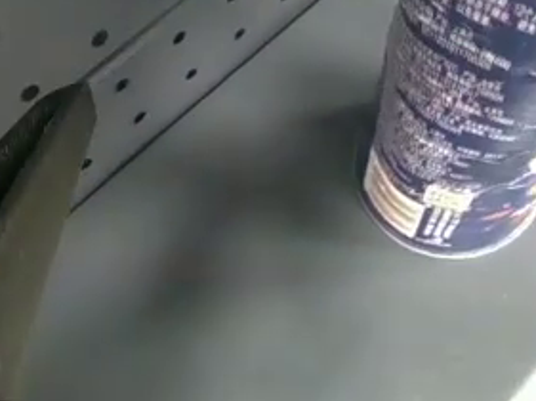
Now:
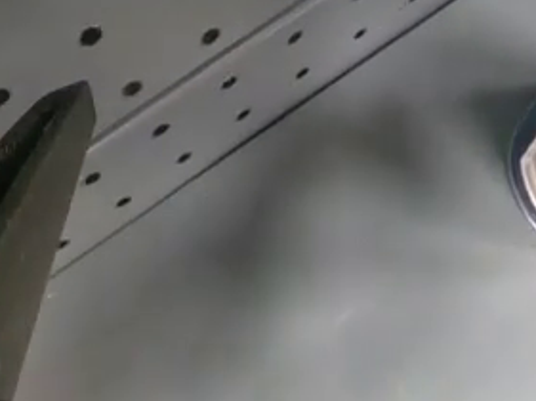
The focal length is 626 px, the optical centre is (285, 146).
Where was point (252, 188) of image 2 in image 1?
[108, 233]
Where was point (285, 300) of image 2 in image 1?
[152, 337]
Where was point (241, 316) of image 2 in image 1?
[110, 360]
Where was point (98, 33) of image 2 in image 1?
out of view
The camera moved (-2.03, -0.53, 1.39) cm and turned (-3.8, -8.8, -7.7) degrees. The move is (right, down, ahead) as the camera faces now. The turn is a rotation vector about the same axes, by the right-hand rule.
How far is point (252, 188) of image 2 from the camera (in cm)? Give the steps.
Match in image 1: (108, 233)
Lens distortion: small
With the camera's turn undone = (108, 233) rotated by (3.8, 8.8, 7.7) degrees = (202, 172)
Shift in x = 202 - 252 = -50 px
Pixels from centre = 202 - 285 = -83 px
Depth = (focal length * move right - pixels from centre * move ahead) / shift = (626 * (-2.03) - (-83) * 1.39) / (-50) = (-1270.78 - (-115.37)) / (-50) = -1155.41 / (-50) = 23.1 cm
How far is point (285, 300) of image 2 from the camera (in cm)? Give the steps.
Match in image 1: (152, 337)
Lens distortion: small
With the camera's turn undone = (152, 337) rotated by (3.8, 8.8, 7.7) degrees = (231, 276)
Shift in x = 231 - 285 = -54 px
Pixels from centre = 231 - 285 = -54 px
Depth = (focal length * move right - pixels from centre * move ahead) / shift = (626 * (-2.03) - (-54) * 1.39) / (-54) = (-1270.78 - (-75.06)) / (-54) = -1195.72 / (-54) = 22.1 cm
